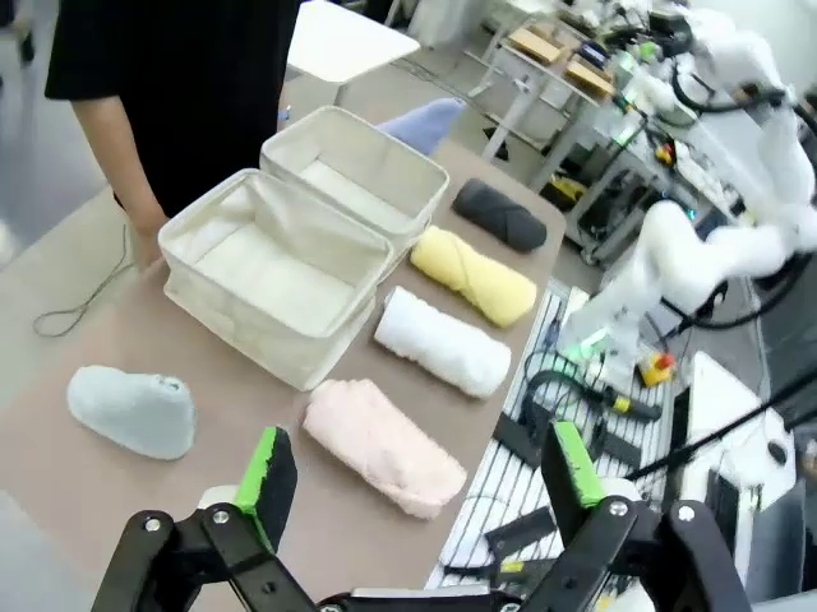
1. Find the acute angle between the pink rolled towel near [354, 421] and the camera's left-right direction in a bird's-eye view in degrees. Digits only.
36
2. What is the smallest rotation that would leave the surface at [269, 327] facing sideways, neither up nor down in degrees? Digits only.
3
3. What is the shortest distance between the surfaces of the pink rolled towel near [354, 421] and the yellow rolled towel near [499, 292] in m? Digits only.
0.264
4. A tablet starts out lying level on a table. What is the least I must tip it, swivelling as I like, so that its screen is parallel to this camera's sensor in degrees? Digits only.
40
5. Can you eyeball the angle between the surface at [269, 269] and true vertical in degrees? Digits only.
89
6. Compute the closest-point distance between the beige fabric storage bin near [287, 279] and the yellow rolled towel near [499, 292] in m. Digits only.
0.106
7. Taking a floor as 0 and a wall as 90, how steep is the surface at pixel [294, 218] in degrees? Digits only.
68
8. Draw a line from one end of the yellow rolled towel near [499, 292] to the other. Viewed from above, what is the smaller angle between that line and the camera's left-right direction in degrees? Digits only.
30
